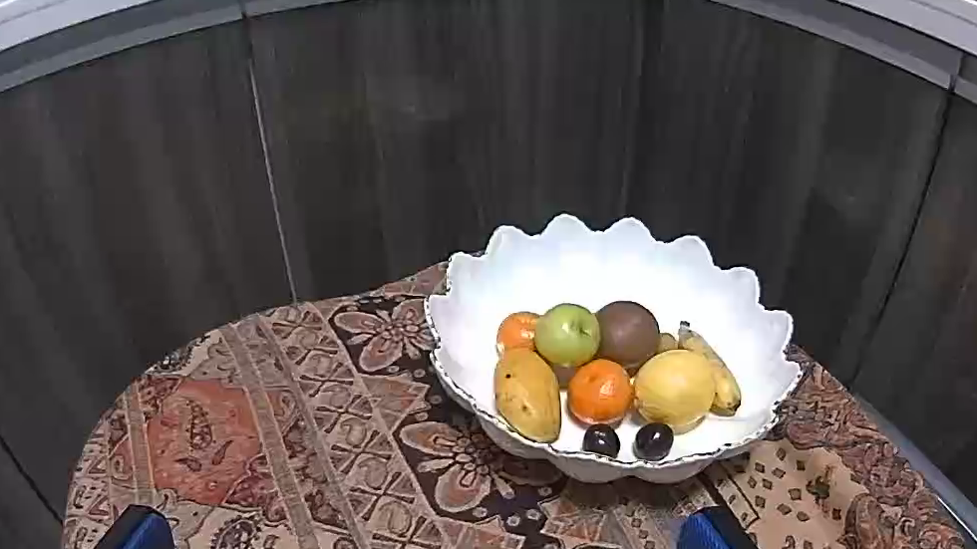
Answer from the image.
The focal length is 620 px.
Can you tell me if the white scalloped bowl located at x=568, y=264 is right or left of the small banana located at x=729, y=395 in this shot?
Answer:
Left.
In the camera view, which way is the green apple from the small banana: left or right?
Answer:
Left.
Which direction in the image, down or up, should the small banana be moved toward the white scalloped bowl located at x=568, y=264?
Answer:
Up.
